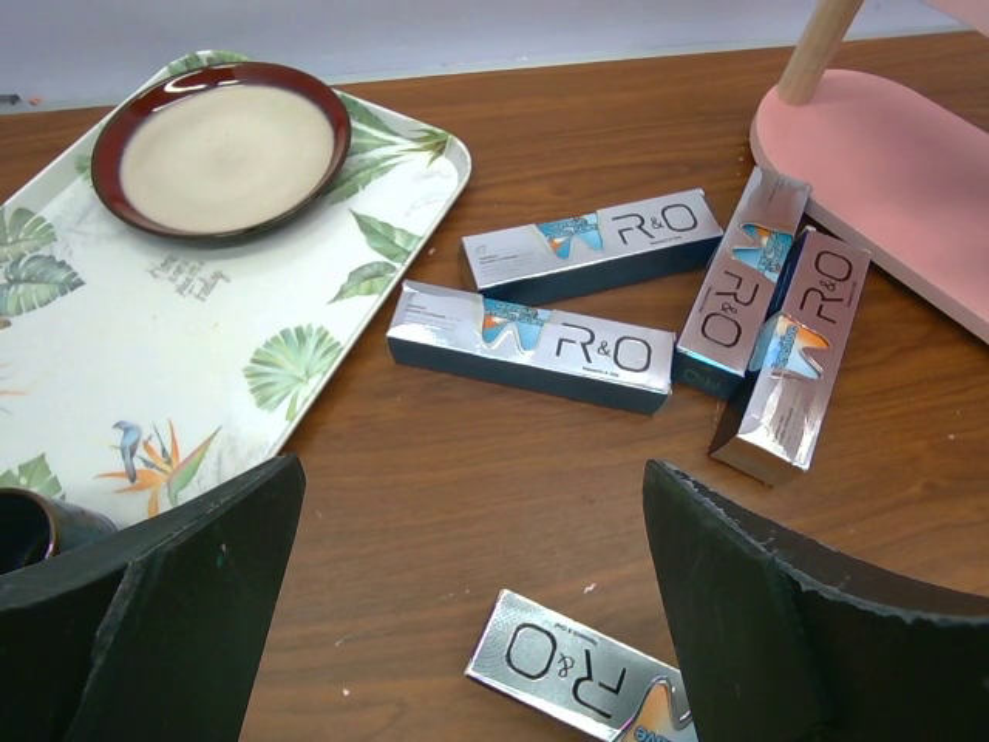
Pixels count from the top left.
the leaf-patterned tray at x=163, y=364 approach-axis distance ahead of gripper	8.0 inches
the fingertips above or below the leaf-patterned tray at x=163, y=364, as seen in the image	Below
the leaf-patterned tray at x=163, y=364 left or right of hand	Left
